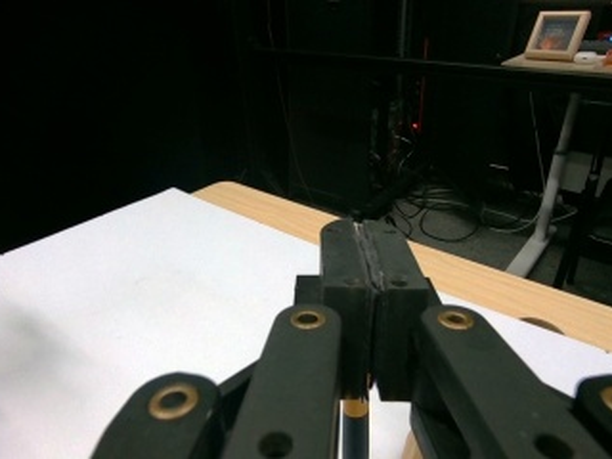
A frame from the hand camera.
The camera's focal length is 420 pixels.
farthest of the spot at (218, 326) and the spot at (410, 87):
The spot at (410, 87).
depth at the spot at (574, 178):
1.42m.
the spot at (530, 205) camera range:
1.89m.
camera-to-spot at (444, 127) distance:
1.98m.
distance from the spot at (574, 178) to the spot at (410, 87):
0.87m.
the spot at (458, 192) camera range:
2.05m.
distance between the spot at (352, 85) and the spot at (444, 127):
0.66m.
distance the spot at (530, 205) to the spot at (218, 326):
1.88m.
